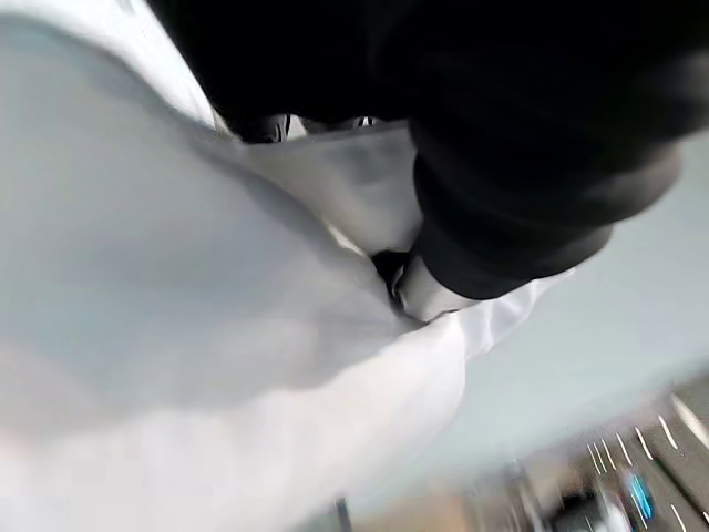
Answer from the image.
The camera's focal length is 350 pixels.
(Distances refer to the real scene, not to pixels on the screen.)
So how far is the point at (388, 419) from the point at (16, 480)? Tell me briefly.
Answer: Just about 3.8 inches.
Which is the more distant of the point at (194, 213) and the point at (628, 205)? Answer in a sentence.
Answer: It's the point at (194, 213).
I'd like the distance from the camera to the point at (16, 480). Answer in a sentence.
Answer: The depth is 2.7 inches.
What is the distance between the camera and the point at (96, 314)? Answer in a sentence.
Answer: I'd say 3.2 inches.
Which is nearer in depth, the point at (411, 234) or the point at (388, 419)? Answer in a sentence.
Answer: The point at (411, 234) is the nearer one.
